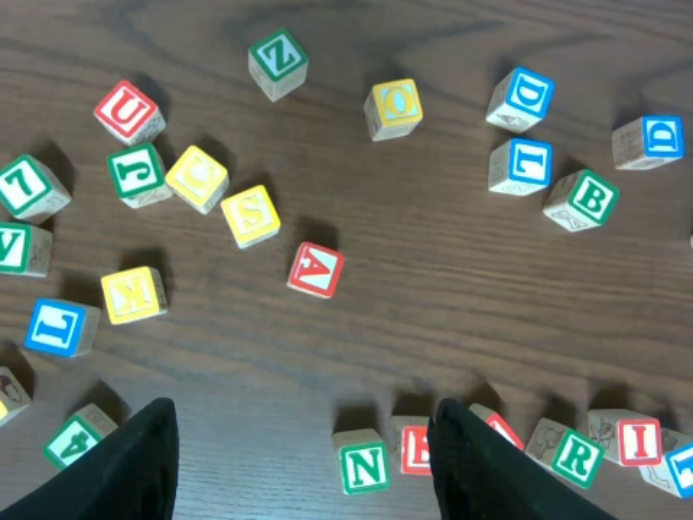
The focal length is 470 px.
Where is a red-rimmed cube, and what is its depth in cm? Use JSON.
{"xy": [129, 114], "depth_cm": 29.8}
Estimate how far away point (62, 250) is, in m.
0.315
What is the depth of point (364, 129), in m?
0.342
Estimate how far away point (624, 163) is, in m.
0.345
